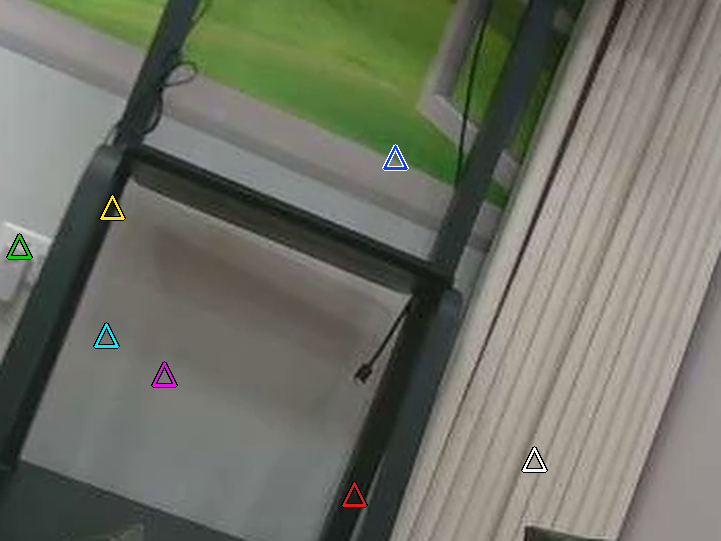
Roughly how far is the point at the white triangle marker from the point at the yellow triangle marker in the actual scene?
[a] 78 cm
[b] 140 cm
[a]

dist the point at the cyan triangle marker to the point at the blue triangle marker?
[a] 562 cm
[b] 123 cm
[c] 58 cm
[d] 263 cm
[c]

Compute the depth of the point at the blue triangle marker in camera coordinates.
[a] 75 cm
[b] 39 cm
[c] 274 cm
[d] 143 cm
[d]

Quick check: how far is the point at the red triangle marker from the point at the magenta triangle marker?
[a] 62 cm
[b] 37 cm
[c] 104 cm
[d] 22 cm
[b]

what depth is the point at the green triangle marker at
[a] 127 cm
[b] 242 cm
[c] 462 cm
[a]

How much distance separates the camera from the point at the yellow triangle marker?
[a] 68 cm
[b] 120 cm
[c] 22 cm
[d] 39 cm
[b]

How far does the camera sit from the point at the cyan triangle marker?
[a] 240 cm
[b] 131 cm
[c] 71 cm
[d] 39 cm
[b]

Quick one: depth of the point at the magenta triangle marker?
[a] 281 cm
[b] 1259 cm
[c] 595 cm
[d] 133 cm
[d]

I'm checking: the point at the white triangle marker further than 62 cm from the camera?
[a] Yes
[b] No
[a]

